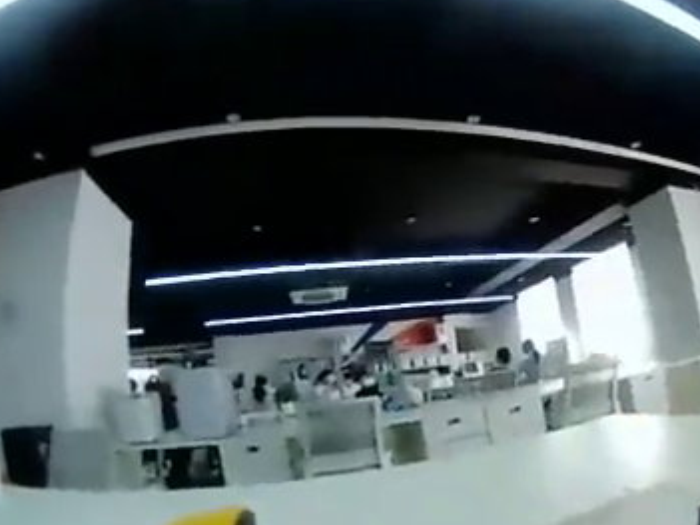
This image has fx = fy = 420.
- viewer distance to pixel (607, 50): 2.26 meters
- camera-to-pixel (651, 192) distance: 4.01 meters
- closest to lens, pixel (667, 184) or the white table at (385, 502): The white table at (385, 502)
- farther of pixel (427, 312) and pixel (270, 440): Pixel (427, 312)
